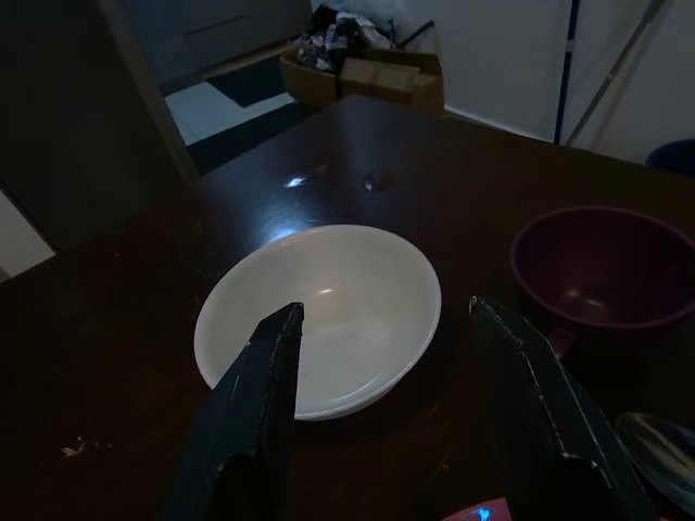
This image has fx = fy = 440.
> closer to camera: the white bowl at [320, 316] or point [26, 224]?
white bowl at [320, 316]
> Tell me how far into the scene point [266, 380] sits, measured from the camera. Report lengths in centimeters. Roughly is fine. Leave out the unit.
8
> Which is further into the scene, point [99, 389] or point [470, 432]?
point [99, 389]
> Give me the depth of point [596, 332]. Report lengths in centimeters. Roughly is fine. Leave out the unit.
22
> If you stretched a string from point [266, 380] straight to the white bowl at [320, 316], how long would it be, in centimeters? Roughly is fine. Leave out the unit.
25
